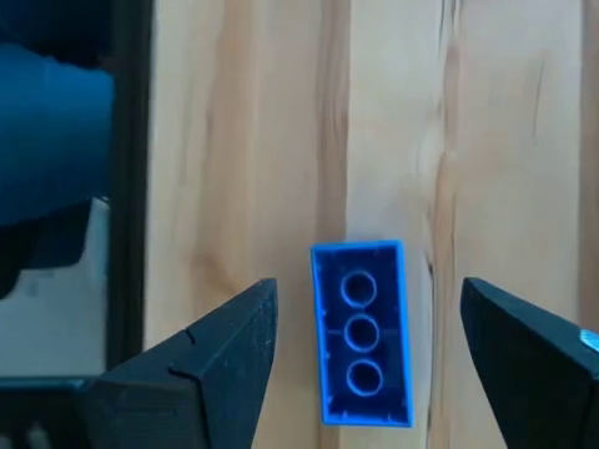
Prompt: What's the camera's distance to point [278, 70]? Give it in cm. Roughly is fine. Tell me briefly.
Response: From the lens, point [278, 70] is about 17 cm away.

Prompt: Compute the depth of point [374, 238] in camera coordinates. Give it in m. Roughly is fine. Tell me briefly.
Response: Measured from the camera, point [374, 238] is 0.16 m away.

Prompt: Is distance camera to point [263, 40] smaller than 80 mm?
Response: No

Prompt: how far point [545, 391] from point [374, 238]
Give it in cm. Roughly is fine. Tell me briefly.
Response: In the real scene, point [545, 391] and point [374, 238] are separated by 10 cm, point to point.

